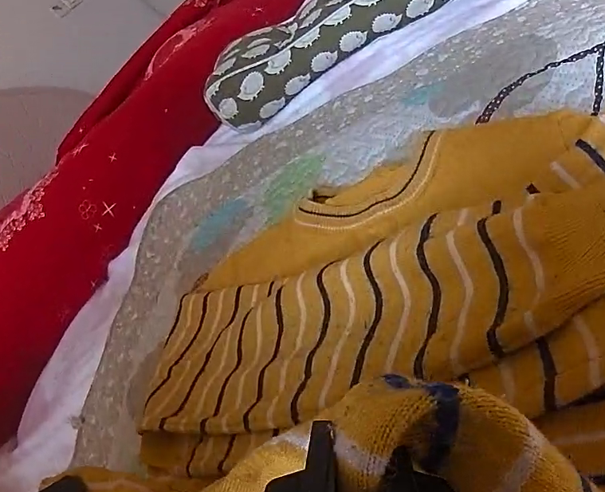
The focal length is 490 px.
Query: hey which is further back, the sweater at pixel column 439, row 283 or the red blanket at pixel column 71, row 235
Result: the red blanket
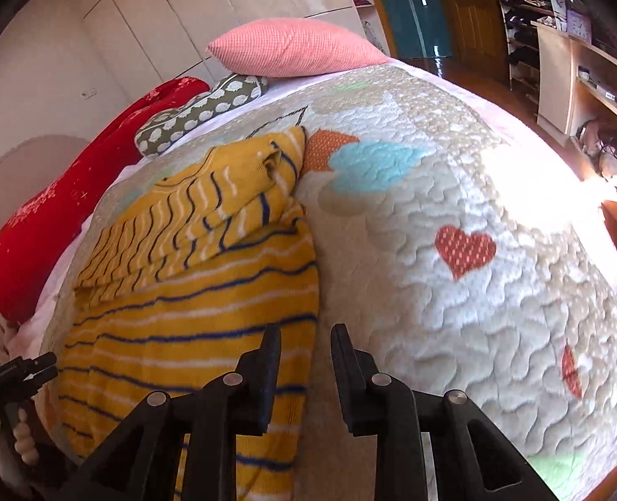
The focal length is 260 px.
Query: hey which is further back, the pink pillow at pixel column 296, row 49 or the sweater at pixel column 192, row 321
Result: the pink pillow
